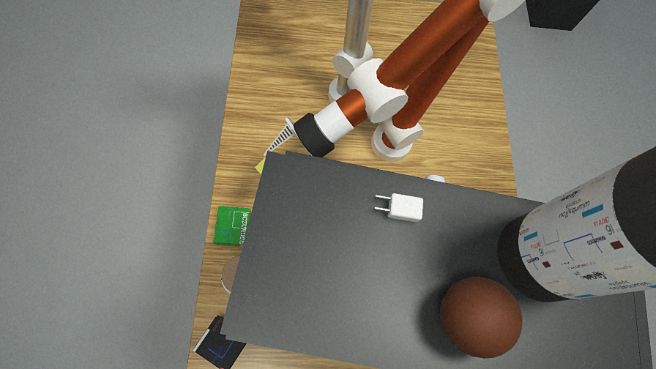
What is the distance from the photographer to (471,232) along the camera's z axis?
41.0 centimetres

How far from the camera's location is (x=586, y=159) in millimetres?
2190

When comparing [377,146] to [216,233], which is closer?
[216,233]

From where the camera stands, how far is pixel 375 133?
100.6cm

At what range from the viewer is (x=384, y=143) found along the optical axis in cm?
99.6

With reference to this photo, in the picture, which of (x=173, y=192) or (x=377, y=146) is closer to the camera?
(x=377, y=146)

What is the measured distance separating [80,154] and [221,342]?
1.56 metres

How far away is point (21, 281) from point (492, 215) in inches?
78.75

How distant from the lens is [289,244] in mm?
388

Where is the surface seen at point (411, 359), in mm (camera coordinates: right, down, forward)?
(75, 158, 362)

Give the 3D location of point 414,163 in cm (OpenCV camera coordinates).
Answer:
(22.1, -5.3, 102.6)

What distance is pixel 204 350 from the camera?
804 mm

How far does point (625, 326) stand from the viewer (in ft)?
1.28

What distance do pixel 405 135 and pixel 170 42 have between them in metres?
1.80

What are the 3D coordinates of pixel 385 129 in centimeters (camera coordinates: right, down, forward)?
(13.4, -12.7, 93.6)

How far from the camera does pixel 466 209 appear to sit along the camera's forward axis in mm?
418

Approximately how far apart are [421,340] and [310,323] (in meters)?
0.10

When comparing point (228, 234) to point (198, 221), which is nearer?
point (228, 234)

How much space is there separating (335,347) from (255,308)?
0.263ft

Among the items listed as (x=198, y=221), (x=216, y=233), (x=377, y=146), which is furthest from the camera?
(x=198, y=221)

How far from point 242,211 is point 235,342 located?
0.28 metres

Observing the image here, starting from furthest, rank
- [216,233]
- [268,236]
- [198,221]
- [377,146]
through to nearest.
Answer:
[198,221] > [377,146] > [216,233] > [268,236]

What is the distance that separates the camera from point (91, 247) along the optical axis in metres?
1.79
